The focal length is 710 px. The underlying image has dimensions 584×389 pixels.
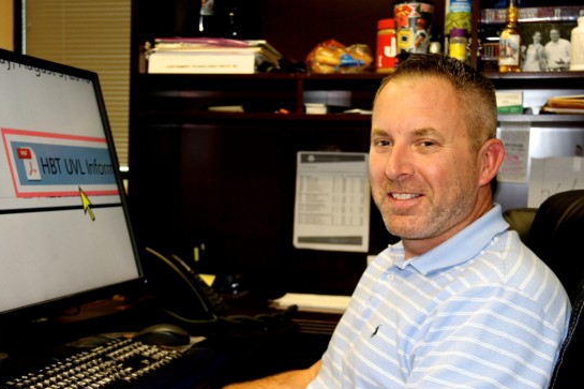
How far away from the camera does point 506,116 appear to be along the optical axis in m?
2.13

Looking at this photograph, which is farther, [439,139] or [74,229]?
[74,229]

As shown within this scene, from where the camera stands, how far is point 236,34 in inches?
91.8

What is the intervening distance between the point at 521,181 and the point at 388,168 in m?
1.23

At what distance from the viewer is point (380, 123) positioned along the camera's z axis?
129 cm

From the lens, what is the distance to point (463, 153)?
123 centimetres

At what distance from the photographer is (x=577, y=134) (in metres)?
2.33

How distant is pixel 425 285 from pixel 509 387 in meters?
0.26

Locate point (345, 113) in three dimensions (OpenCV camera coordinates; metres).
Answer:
(0.17, -0.26, 2.26)

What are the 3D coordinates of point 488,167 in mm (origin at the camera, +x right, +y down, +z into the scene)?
(353, -48, 1278)

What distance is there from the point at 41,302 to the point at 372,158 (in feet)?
2.23

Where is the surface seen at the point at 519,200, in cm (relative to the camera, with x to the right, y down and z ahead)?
(76, 2, 238)

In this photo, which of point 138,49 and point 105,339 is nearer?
point 105,339

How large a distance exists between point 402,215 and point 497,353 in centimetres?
34

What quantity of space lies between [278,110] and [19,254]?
1.24 metres

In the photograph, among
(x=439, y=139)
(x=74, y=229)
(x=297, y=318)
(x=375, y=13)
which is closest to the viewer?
(x=439, y=139)

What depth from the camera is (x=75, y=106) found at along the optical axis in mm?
1544

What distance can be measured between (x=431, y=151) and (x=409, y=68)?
160mm

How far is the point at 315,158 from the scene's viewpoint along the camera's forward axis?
254 cm

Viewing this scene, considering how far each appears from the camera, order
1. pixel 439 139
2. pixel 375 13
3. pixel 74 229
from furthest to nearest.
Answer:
pixel 375 13 > pixel 74 229 > pixel 439 139

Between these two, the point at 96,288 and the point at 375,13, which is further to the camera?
the point at 375,13

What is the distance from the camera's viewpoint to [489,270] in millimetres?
1093

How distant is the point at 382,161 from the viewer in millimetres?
1304
